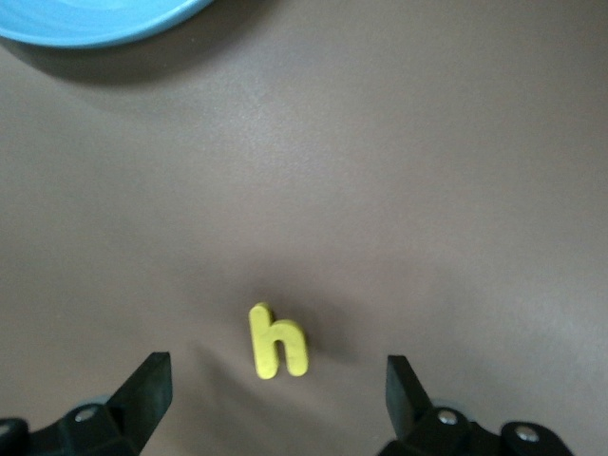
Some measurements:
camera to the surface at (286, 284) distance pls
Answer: 17.4 cm
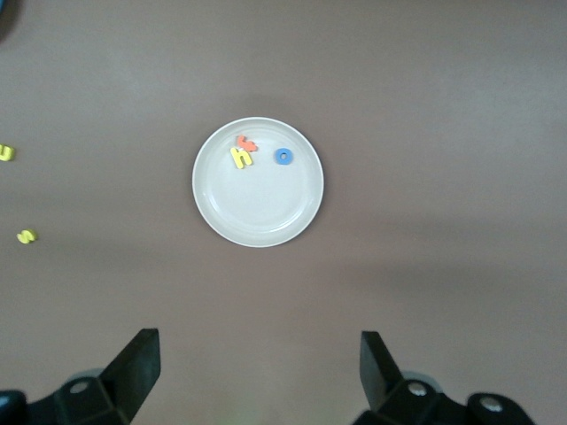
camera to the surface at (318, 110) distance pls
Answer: 51.7 cm
